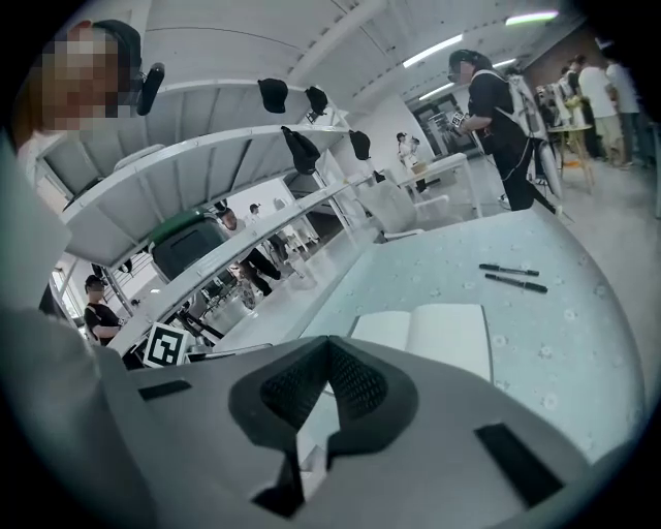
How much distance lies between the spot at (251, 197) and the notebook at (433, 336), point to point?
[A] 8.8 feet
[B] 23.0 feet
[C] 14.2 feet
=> C
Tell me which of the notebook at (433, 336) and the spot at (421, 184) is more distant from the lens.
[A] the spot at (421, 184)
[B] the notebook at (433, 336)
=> A
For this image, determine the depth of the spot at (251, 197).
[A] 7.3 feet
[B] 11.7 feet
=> B
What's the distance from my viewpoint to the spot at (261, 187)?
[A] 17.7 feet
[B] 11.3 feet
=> B
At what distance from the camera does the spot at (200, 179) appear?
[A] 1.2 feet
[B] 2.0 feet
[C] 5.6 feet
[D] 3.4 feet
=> B
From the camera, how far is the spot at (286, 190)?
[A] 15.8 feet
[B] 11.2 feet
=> B
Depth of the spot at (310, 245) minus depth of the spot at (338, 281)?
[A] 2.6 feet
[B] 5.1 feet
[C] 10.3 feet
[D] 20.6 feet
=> C
